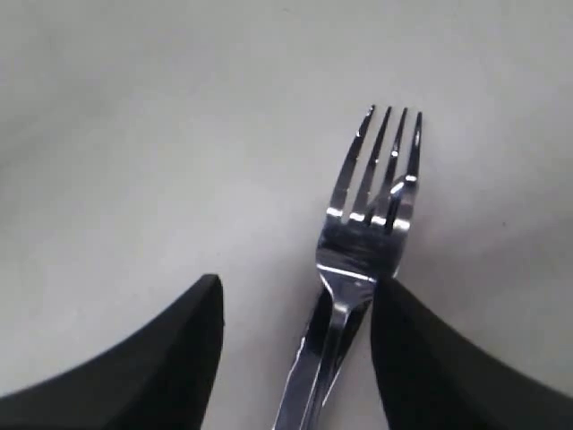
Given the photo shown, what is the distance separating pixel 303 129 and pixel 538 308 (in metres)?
0.10

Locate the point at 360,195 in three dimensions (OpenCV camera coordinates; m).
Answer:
(0.026, 0.000, 0.150)

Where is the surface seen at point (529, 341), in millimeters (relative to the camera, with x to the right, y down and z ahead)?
(80, 47, 146)

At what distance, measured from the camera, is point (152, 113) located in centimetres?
17.3

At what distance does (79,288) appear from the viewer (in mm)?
175

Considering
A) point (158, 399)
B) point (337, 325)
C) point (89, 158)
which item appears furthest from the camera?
point (89, 158)

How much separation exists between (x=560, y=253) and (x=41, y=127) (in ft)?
0.65

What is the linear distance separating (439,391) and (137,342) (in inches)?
2.07

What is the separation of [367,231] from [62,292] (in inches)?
4.81

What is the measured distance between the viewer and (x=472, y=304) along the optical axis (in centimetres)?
14.9

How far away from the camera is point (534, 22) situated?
0.491 ft

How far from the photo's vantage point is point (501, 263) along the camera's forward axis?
0.15 metres

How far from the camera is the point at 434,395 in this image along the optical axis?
0.07 m

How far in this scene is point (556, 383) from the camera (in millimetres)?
143

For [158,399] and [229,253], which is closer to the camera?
[158,399]

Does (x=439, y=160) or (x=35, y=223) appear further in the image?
(x=35, y=223)

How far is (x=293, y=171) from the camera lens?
0.16m

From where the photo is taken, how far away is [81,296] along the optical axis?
175mm

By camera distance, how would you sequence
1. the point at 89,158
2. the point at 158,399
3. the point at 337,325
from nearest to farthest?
the point at 158,399 < the point at 337,325 < the point at 89,158

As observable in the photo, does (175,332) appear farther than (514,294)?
No

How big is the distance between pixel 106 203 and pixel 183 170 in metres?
0.03

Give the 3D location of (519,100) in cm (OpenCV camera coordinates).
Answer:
(7.9, -3.2, 14.9)

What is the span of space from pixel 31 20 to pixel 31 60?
1.7cm
